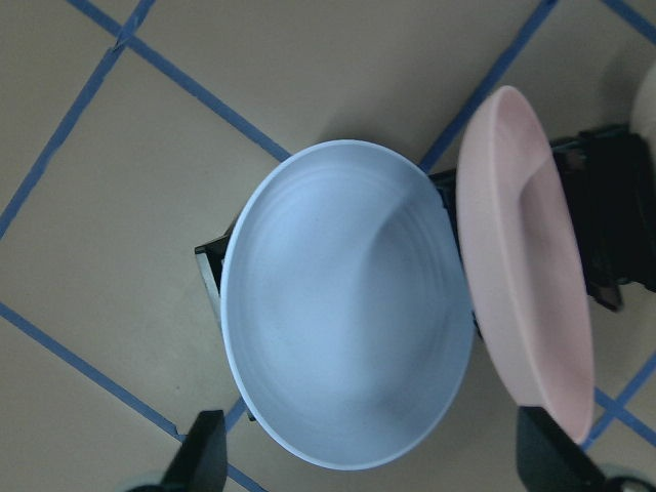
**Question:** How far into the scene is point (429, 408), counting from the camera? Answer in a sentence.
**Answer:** It's roughly 31.8cm from the lens.

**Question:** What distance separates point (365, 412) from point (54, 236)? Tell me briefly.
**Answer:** Straight line: 27.6cm.

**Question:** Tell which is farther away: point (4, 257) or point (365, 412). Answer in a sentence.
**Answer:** That's point (4, 257).

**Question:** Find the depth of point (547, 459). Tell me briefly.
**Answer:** Somewhere near 12.4cm.

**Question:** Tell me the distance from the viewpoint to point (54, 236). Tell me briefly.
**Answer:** About 37.6cm from the camera.

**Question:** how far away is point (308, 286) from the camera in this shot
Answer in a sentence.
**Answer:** The depth is 32.3cm.

